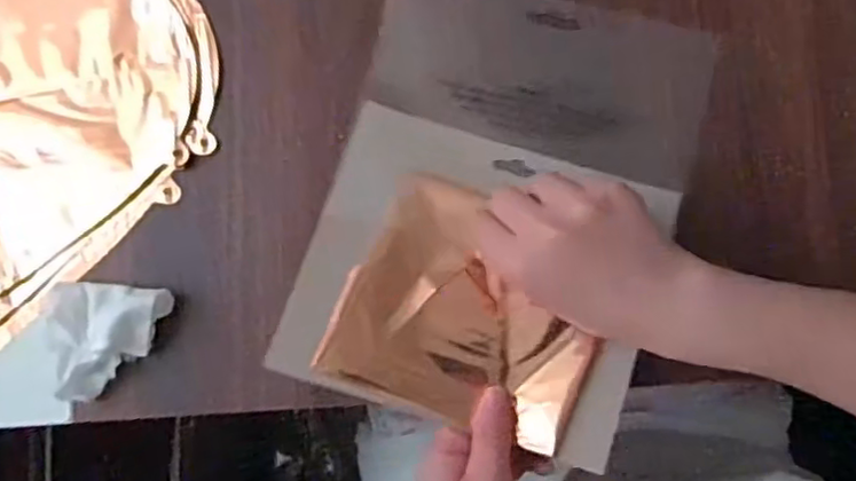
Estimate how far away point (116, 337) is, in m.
0.395
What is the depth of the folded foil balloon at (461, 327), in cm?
40.0
